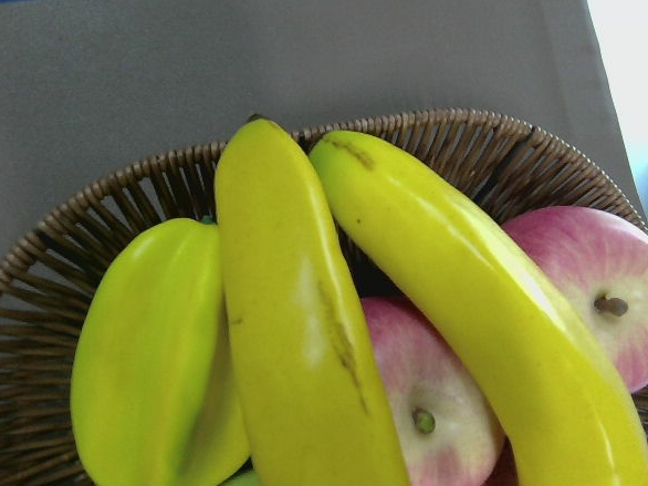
the point at 553,433 observed depth:
15.3 centimeters
shallower of the point at 622,436 and the point at 4,289:
the point at 622,436
line length the point at 4,289 to the point at 204,161:
8.4 centimeters
the point at 282,93 z-depth:
24.9 centimeters
measured distance the point at 553,433 to the point at 489,116:
13.3 centimeters
